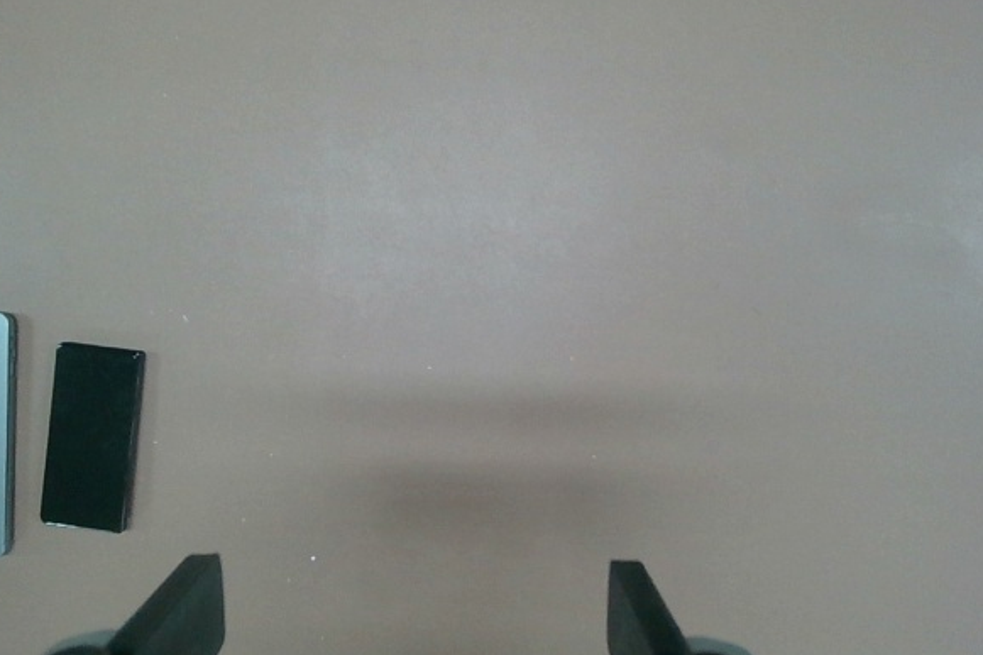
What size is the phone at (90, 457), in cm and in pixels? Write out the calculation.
Real size ≈ 15.6 cm
Endpoints: (84, 527), (102, 347)
Size in the image = √((102 − 84)² + (527 − 347)²) = 181 px
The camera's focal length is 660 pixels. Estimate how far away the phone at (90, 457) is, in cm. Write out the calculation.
Depth = focal length × real size / size in the image = 660 × 15.6 / 181 = 56.9 cm
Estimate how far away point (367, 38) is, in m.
0.538
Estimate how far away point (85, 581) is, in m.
0.569
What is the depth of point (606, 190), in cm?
54.8
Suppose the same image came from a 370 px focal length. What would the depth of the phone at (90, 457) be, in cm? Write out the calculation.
Depth = focal length × real size / size in the image = 370 × 15.6 / 181 = 31.9 cm
